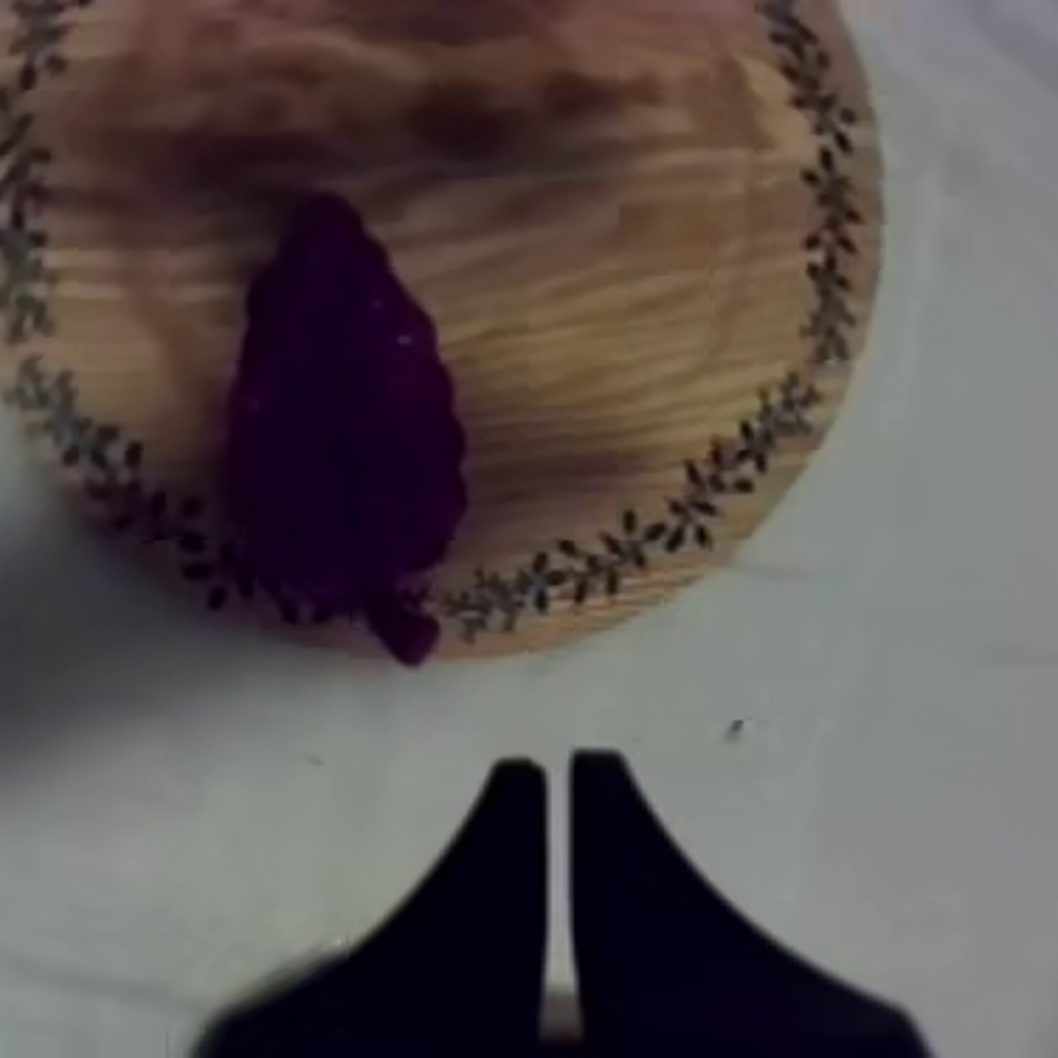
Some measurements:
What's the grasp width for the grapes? To fit around the grapes, the fingers should spread 6.4 centimetres.
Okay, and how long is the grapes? In real life, the grapes is about 10.1 centimetres long.
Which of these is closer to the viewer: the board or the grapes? Depth-wise, of the board and the grapes, the nearer is the grapes.
